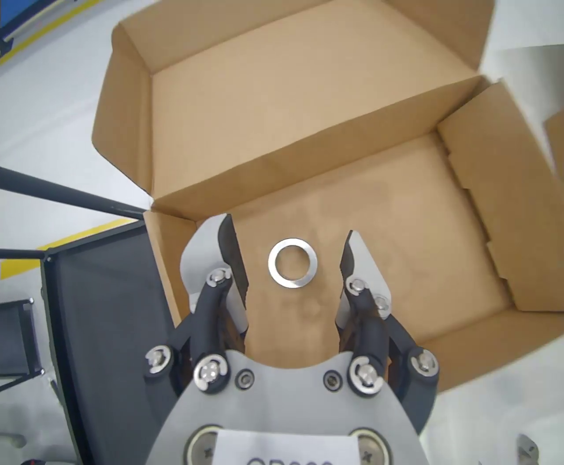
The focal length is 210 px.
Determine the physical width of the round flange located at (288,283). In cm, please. 5.2 centimeters.
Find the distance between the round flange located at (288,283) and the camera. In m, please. 0.221 meters.
